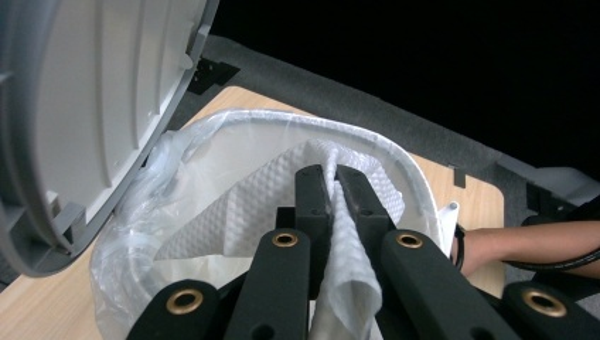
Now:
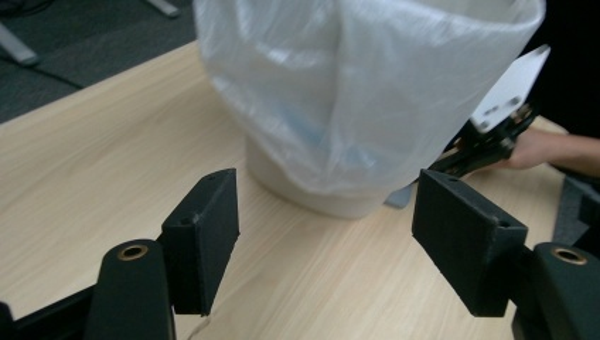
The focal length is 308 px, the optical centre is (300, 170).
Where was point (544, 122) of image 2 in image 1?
[477, 182]
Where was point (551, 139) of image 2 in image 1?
[482, 247]
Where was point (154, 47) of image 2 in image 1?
hidden
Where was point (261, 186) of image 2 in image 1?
out of view
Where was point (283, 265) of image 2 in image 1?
out of view
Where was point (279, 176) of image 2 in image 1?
out of view
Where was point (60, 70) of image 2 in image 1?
out of view
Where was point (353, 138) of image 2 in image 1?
out of view
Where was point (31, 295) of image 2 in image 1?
out of view
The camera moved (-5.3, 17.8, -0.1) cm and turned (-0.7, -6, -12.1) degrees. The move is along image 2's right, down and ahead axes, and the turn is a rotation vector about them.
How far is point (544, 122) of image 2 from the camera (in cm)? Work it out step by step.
In image 1: (477, 182)
Lens distortion: small
Corrected for the turn = (477, 182) rotated by (0.7, 6, 12.1) degrees = (516, 222)
Parallax in y = 222 - 122 = 100 px
Pixels from centre = 222 - 170 = 52 px
Depth = (focal length · move down - pixels from centre · move ahead) / parallax = (308 · 17.8 - 52 · (-0.1)) / 100 = (5482.4 - (-5.2)) / 100 = 5487.6 / 100 = 54.9 cm
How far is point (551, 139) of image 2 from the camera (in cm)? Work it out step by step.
In image 1: (482, 247)
Lens distortion: small
Corrected for the turn = (482, 247) rotated by (0.7, 6, 12.1) degrees = (506, 290)
Parallax in y = 290 - 139 = 151 px
Pixels from centre = 290 - 170 = 120 px
Depth = (focal length · move down - pixels from centre · move ahead) / parallax = (308 · 17.8 - 120 · (-0.1)) / 151 = (5482.4 - (-12)) / 151 = 5494.4 / 151 = 36.4 cm
